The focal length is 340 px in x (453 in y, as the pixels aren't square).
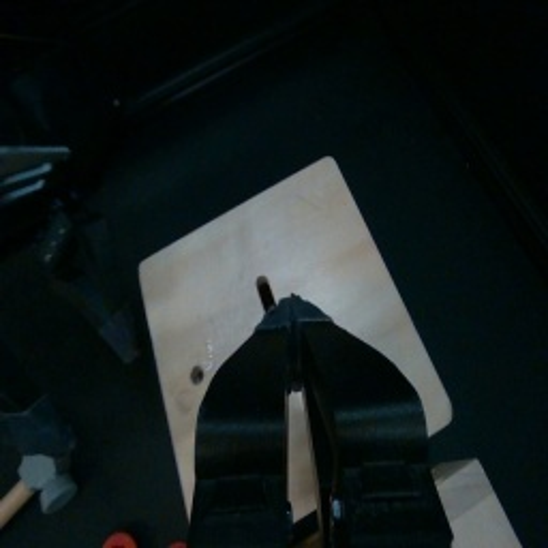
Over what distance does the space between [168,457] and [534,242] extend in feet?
1.23

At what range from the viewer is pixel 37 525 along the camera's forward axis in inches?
11.25

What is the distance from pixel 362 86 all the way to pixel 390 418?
1.364 ft

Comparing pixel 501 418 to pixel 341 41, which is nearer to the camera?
pixel 501 418

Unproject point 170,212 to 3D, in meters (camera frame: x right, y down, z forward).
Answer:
(-0.120, -0.054, 0.390)

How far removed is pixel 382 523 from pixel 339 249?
165mm

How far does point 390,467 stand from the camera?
71 millimetres

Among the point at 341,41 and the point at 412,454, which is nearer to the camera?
the point at 412,454

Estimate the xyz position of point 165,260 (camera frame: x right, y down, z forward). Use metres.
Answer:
(-0.076, -0.008, 0.236)

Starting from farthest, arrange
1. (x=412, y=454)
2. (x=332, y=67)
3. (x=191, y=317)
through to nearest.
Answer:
1. (x=332, y=67)
2. (x=191, y=317)
3. (x=412, y=454)

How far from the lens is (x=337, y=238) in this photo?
0.739 ft

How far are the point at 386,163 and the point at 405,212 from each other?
0.172 ft

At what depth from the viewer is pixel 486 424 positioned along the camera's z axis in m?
0.28

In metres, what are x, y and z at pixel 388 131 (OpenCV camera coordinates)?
(0.136, -0.127, 0.397)

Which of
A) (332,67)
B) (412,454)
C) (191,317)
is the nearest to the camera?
(412,454)

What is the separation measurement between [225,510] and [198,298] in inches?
6.36

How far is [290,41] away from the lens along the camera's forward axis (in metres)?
0.47

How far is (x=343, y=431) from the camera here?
7.3cm

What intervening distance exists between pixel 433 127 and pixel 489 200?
0.09 m

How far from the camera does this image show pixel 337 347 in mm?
98

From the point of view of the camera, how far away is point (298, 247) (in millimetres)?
227

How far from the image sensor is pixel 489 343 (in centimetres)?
30.2

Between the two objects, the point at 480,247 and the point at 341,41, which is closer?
the point at 480,247
